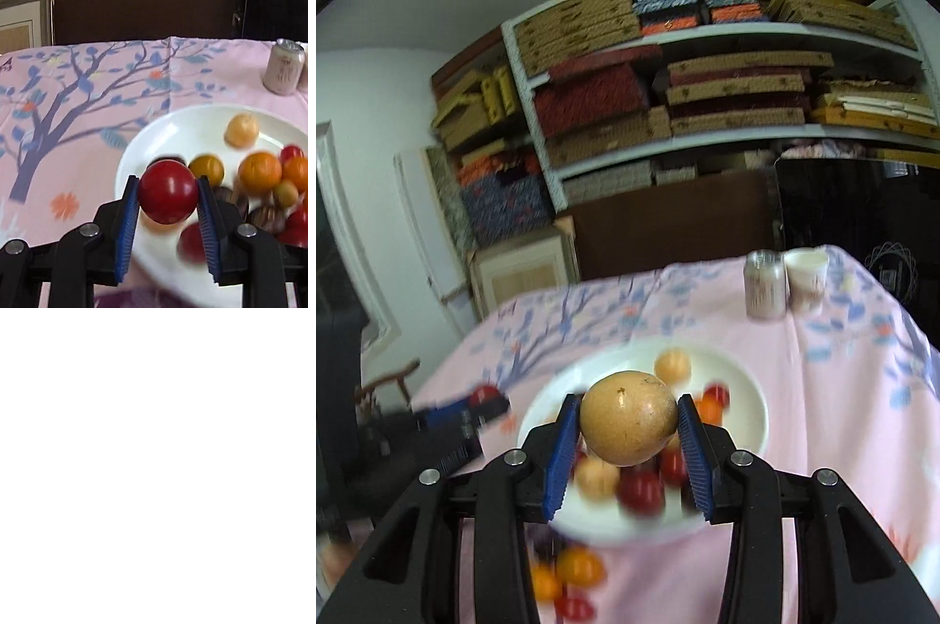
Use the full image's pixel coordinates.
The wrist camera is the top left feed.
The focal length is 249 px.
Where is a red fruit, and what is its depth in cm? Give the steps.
Location: (167, 196)
Opposite edges: (148, 166), (187, 217)
Size in the image = √((187 − 148)² + (217 − 166)²) = 64 px
Actual size ≈ 3.0 cm
Distance from the camera = focal length × actual size ÷ size in the image = 249 × 3.0 ÷ 64 = 11.7 cm
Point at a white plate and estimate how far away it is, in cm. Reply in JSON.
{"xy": [195, 135], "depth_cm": 30.8}
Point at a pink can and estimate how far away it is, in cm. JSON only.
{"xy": [284, 70], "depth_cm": 39.2}
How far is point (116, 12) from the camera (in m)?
1.005
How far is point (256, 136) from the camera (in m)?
0.299
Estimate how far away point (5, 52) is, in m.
0.967
